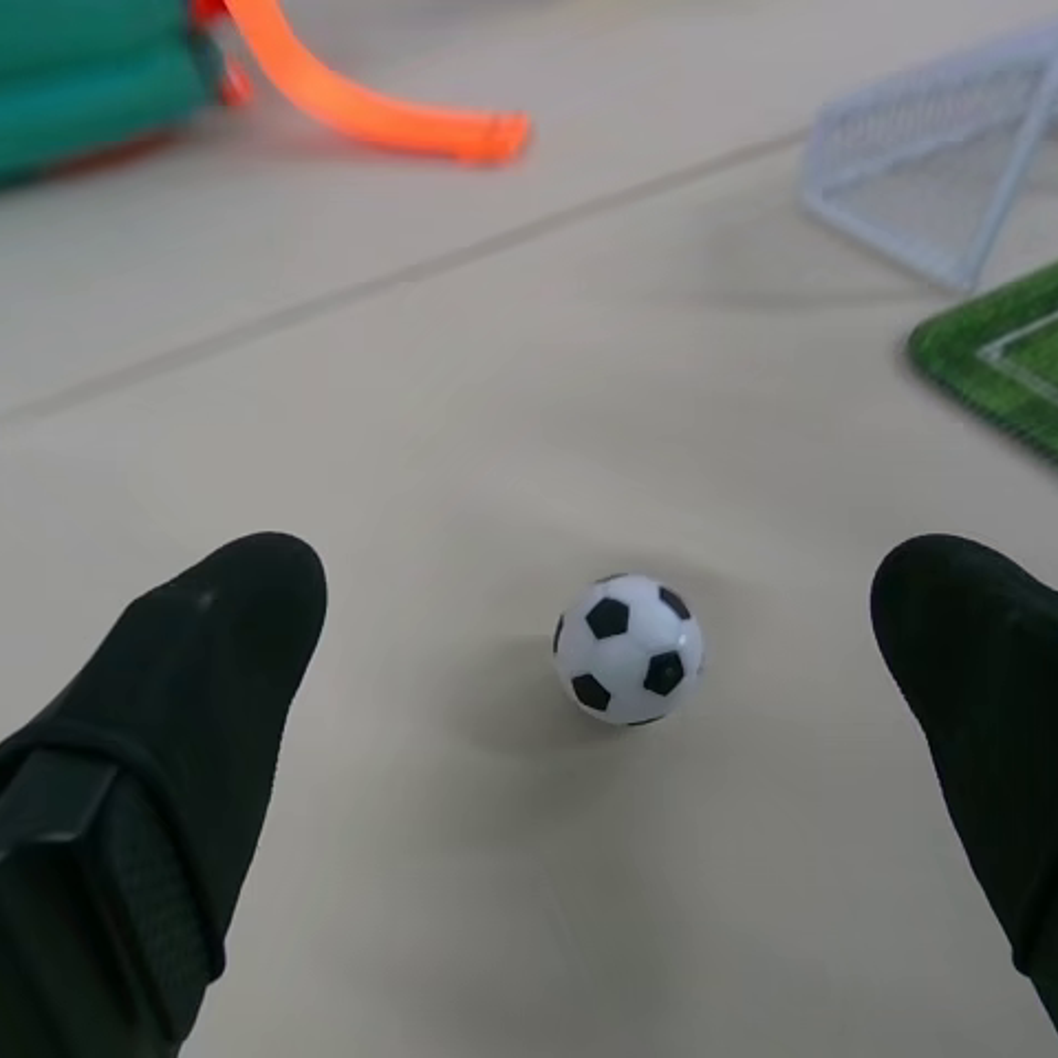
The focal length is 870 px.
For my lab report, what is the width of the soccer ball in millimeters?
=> 23 millimetres
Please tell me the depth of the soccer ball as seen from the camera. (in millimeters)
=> 133 millimetres
